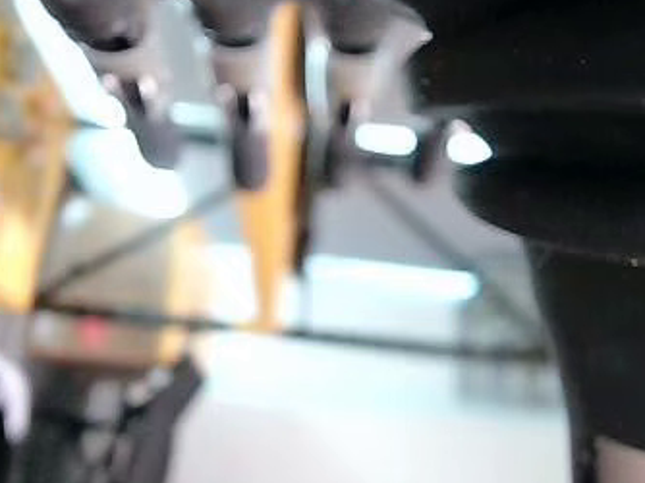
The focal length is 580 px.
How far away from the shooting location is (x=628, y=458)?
8.6cm

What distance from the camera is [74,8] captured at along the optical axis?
0.334 ft

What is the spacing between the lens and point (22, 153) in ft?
3.435

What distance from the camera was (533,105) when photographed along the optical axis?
0.064 metres

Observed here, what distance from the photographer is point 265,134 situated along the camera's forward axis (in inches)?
6.18

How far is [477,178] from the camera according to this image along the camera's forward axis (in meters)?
0.083

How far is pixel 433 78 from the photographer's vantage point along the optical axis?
7.5cm

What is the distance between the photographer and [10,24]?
3.175 feet

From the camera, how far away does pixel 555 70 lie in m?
0.059
